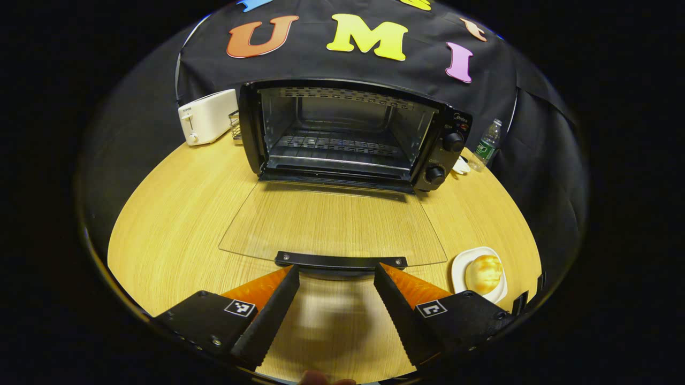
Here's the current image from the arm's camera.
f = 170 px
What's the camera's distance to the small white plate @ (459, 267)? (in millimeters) 176 millimeters
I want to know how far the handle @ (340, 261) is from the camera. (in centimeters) 16.9 centimeters
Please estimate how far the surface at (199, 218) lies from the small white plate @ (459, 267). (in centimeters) 39.1 centimeters
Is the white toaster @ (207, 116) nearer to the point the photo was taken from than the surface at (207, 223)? no
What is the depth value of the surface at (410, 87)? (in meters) 0.502 meters
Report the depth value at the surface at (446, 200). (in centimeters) 28.1 centimeters
